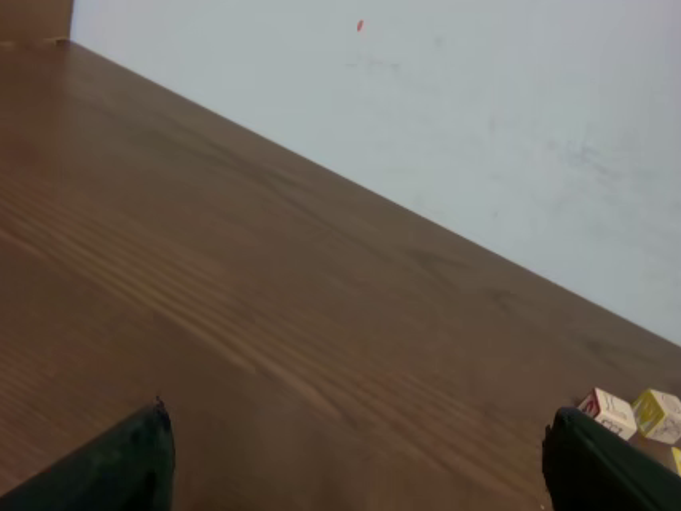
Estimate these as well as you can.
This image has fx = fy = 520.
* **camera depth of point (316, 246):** 19.0 in
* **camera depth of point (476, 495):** 12.2 in
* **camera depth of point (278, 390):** 12.8 in
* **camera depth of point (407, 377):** 14.9 in
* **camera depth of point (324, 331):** 15.3 in
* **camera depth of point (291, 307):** 15.6 in
